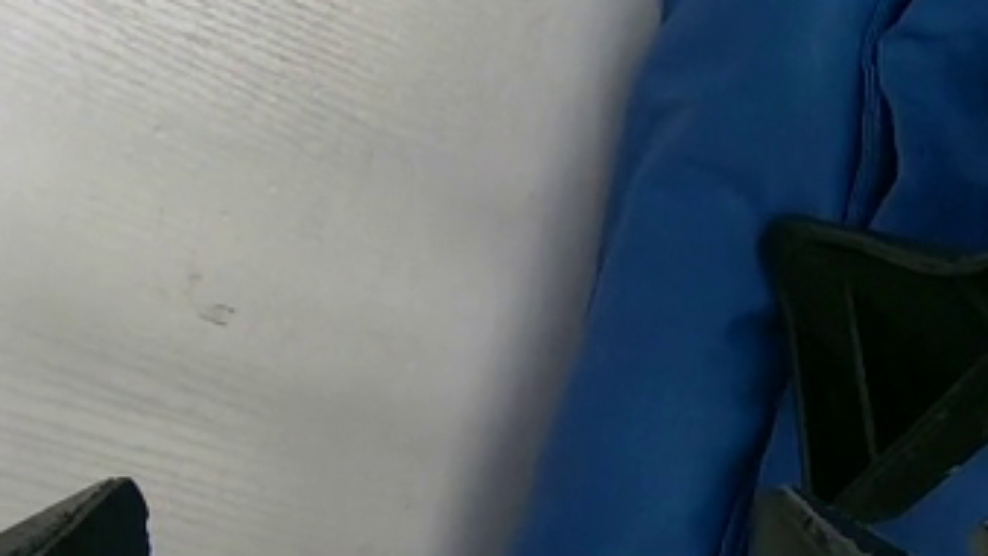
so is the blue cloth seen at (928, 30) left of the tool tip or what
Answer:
nope
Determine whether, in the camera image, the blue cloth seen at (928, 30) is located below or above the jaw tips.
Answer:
The blue cloth seen at (928, 30) appears above the jaw tips in the camera image.
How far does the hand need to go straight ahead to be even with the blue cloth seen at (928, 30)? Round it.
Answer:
About 0.15 meters along the axis.
